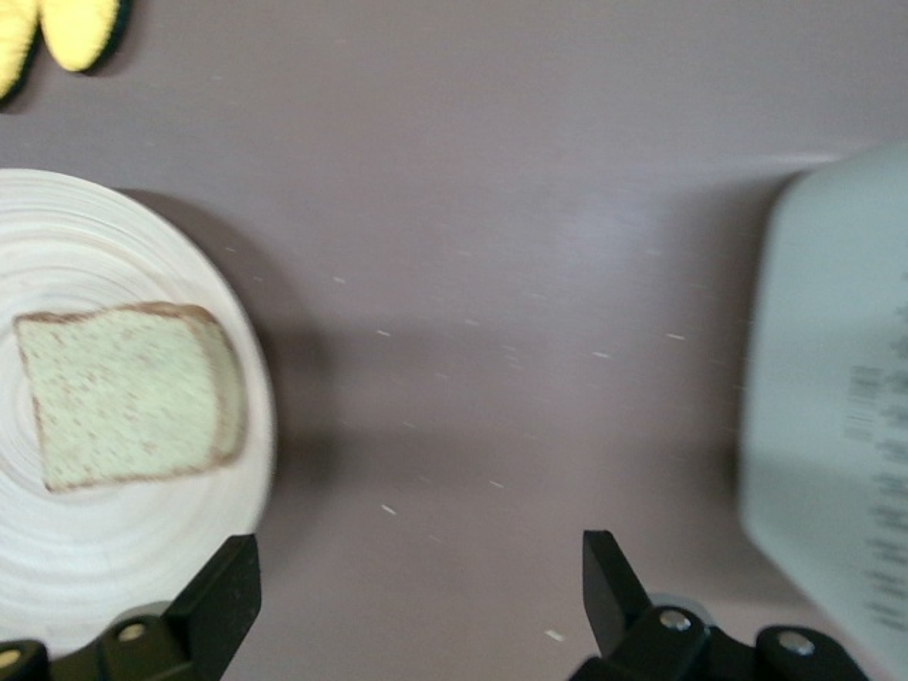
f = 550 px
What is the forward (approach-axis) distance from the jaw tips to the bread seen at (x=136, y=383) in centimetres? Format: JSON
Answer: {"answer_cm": 18.4}
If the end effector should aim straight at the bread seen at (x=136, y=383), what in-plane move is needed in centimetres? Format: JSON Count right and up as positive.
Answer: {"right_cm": -18.9, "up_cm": 1.3}
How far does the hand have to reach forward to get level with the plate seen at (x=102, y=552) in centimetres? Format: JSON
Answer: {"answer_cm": 19.5}
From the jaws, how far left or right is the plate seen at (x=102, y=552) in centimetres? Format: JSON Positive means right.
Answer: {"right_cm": -22.7}
